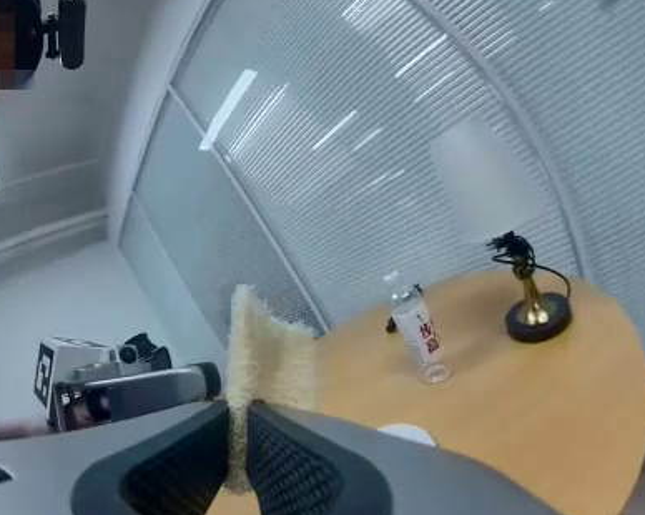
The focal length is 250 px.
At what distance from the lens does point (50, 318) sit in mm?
1721

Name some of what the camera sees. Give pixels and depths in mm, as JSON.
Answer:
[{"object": "pale yellow sponge", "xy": [263, 346], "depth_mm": 121}]

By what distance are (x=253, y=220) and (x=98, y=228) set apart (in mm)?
2882

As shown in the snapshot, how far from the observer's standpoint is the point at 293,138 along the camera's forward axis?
3.515 feet

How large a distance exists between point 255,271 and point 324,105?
0.972 meters

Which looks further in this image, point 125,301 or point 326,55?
point 125,301

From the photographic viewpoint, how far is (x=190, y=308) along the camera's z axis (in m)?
2.081

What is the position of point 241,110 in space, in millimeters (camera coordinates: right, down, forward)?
(-360, -749, 1130)

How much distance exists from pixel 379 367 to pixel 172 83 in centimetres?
184.2

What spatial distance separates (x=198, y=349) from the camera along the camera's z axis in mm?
2301

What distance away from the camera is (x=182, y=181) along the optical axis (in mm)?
1532

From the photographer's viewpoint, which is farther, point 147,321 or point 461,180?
point 147,321

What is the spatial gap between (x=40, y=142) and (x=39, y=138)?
45 mm

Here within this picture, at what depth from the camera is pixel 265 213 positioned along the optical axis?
1.295m

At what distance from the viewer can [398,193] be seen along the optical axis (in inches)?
37.79

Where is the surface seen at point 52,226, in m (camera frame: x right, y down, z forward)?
(-3.030, -0.450, 1.808)

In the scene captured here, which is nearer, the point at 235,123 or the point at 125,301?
the point at 235,123

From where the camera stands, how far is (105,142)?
6.043 ft
